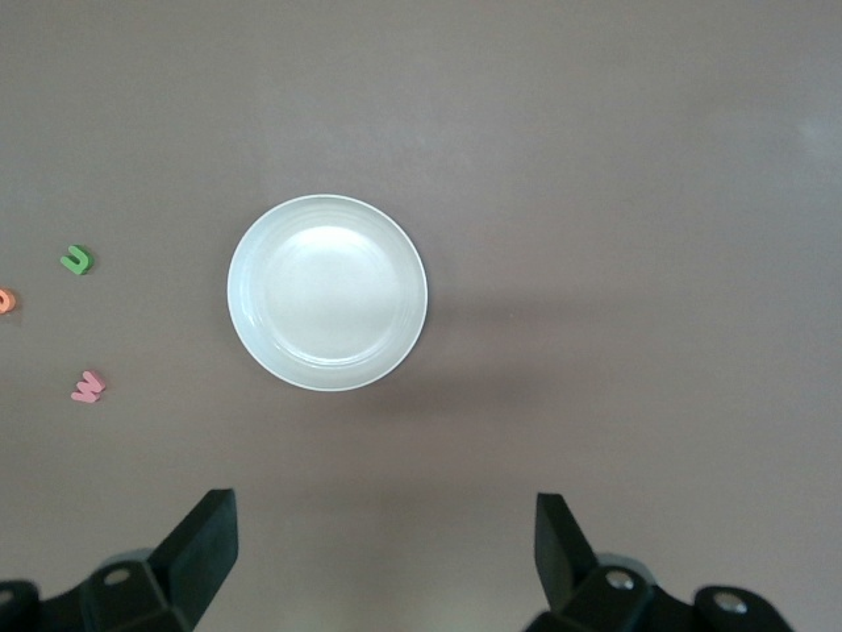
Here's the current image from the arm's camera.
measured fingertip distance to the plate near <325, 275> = 38.8 cm
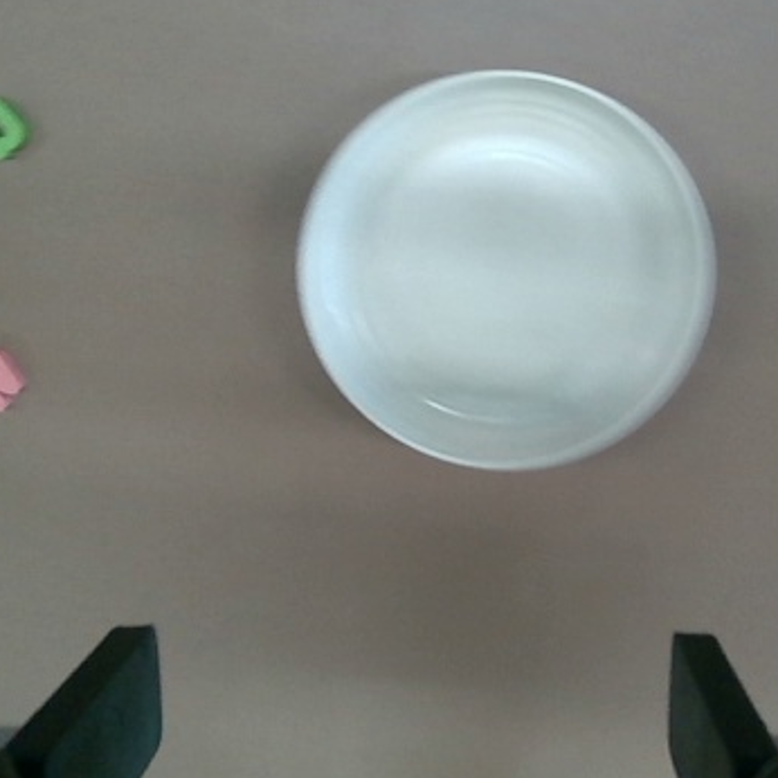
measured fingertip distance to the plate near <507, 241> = 29.7 cm
